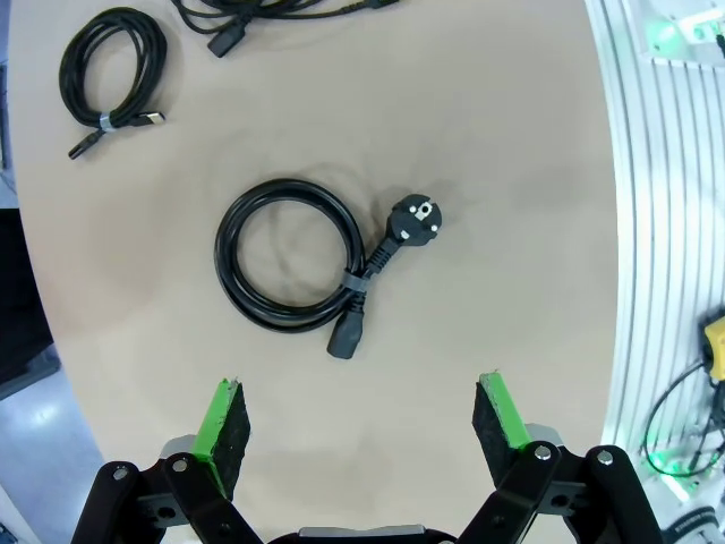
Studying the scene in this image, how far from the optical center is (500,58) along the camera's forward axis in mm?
276

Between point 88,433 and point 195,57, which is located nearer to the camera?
point 195,57

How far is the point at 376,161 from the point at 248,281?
0.481 feet

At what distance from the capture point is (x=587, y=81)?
0.271m

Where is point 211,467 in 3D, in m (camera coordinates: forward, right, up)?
(0.100, -0.041, -0.052)

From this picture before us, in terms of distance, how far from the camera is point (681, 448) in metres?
0.504

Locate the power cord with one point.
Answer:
(296, 270)

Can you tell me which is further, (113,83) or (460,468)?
(460,468)

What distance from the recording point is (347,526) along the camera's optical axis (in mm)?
414

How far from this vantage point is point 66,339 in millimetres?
386

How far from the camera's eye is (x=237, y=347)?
1.187 ft

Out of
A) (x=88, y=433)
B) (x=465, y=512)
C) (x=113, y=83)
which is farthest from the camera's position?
(x=88, y=433)

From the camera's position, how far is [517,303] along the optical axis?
1.072 feet

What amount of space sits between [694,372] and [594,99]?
0.484 m

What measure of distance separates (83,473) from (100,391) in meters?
2.023

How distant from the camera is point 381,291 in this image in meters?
0.335

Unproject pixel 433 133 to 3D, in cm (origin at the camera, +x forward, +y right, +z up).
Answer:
(29.8, 5.6, 11.3)

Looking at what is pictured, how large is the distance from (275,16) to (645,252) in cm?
49.4
